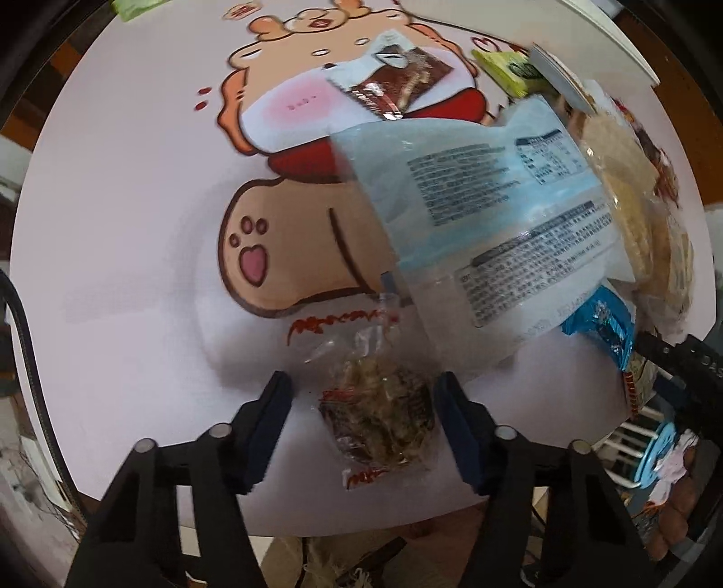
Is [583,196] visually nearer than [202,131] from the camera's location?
Yes

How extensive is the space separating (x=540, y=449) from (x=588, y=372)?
0.387 ft

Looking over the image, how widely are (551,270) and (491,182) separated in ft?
0.149

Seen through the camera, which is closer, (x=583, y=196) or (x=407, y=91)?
(x=583, y=196)

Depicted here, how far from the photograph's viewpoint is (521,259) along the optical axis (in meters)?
0.099

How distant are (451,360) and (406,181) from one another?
7.6 cm

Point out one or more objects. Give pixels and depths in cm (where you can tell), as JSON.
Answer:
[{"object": "pink table", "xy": [127, 235], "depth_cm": 11.0}, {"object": "small blue packet", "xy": [600, 326]}, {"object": "light blue bag", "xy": [487, 217], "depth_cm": 9.9}]

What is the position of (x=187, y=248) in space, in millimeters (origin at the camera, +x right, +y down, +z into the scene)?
(-83, -28, 114)

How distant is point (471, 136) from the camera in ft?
0.323

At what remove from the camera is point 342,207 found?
120 mm

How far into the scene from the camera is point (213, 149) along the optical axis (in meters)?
0.114

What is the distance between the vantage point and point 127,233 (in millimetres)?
110

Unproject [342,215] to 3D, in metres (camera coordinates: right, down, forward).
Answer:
(-0.007, -0.041, 0.120)

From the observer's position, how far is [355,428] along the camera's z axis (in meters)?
0.108

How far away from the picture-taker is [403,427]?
0.107 m

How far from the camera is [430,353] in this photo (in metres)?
0.113

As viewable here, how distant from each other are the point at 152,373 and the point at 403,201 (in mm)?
146
